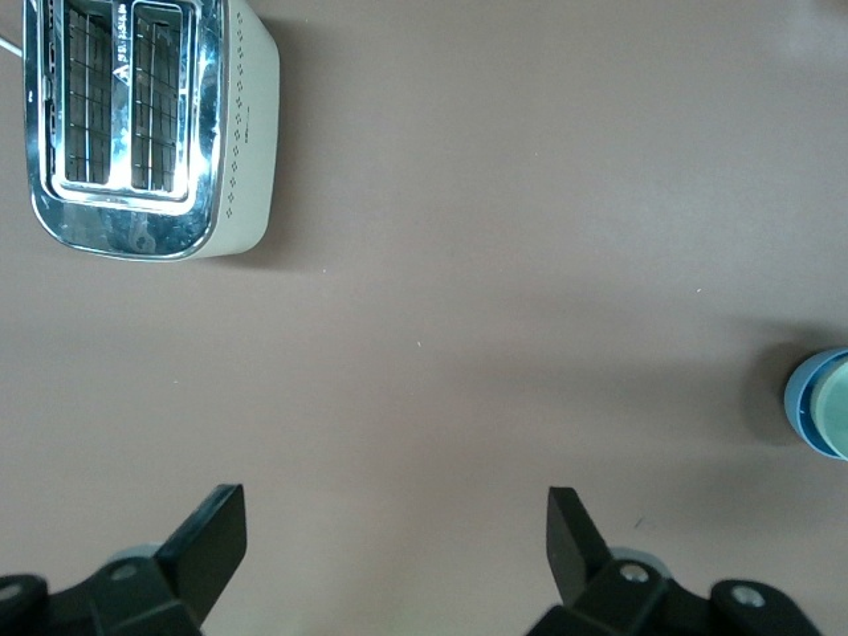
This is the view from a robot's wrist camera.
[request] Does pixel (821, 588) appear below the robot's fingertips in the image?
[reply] Yes
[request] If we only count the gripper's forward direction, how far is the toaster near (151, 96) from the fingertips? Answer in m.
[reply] About 0.290 metres
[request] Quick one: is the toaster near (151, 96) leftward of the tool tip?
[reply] Yes
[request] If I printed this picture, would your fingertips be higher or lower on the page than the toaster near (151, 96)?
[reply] Lower
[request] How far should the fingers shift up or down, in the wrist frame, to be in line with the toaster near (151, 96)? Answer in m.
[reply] 0.231 metres up
